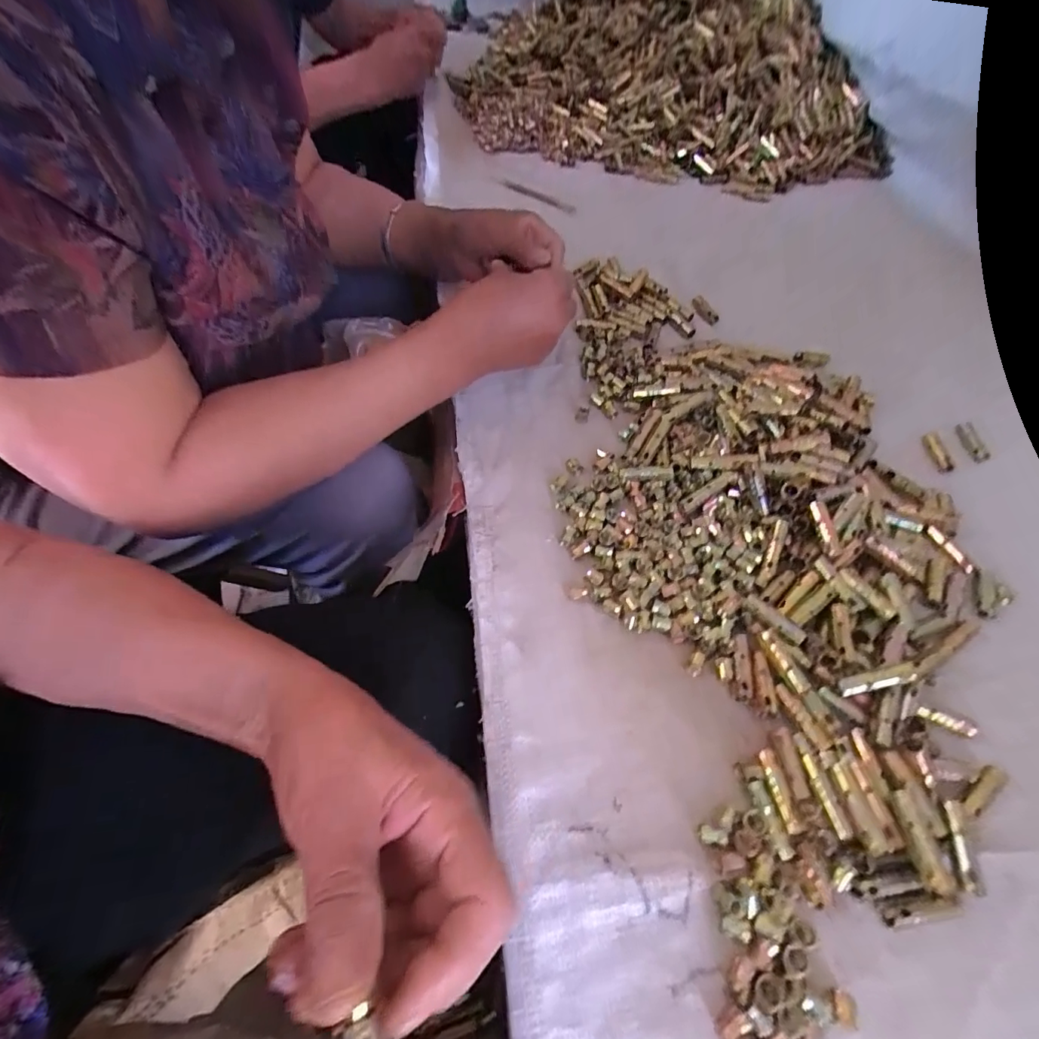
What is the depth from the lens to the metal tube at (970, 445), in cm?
44.3
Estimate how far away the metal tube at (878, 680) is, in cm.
29.2
